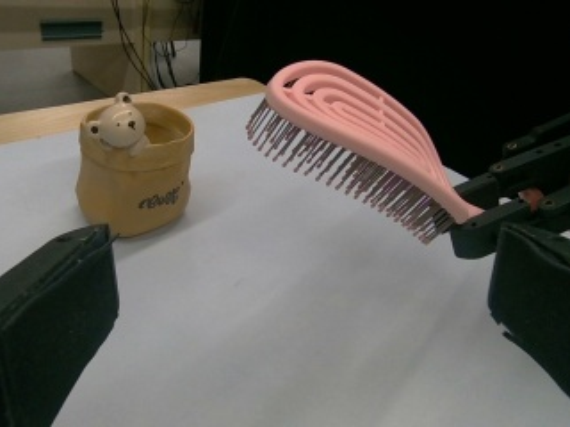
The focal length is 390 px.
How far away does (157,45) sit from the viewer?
1598 millimetres

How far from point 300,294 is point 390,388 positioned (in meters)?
0.09

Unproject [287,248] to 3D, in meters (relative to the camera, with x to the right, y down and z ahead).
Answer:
(0.002, 0.029, 0.322)

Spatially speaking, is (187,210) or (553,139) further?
(187,210)

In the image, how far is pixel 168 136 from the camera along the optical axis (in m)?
0.30

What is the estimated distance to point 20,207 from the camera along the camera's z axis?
0.921 feet

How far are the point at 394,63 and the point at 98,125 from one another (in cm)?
112.2

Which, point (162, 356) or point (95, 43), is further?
point (95, 43)

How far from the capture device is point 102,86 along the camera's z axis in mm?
1765

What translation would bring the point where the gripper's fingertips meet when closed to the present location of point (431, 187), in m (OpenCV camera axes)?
(0.068, -0.020, 0.078)

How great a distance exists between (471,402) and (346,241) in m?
0.15

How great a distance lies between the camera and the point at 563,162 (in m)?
0.22

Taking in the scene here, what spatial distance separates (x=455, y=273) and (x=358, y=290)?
0.10m

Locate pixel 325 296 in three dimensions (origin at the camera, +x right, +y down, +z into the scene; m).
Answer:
(0.029, 0.062, 0.291)

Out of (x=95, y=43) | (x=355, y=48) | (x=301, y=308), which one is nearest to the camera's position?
(x=301, y=308)

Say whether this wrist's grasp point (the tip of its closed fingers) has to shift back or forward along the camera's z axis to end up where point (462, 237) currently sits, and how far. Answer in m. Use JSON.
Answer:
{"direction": "forward", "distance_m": 0.093}

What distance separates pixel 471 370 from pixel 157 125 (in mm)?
291

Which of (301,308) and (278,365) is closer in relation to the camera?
(278,365)

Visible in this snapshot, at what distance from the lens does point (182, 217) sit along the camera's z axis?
31.8 cm

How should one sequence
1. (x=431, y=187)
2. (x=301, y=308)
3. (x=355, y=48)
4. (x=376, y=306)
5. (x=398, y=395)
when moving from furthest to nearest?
(x=355, y=48) > (x=376, y=306) > (x=301, y=308) > (x=398, y=395) > (x=431, y=187)

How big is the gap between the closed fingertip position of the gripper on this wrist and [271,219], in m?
0.23

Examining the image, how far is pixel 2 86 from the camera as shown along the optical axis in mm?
1593

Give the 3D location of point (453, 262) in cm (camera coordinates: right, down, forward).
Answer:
(15.3, 4.5, 36.2)

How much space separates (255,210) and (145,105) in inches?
5.08

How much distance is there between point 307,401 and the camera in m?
0.22

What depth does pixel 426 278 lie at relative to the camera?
336 millimetres

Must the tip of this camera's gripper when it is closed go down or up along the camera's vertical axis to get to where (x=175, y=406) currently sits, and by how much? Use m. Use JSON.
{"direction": "down", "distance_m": 0.095}
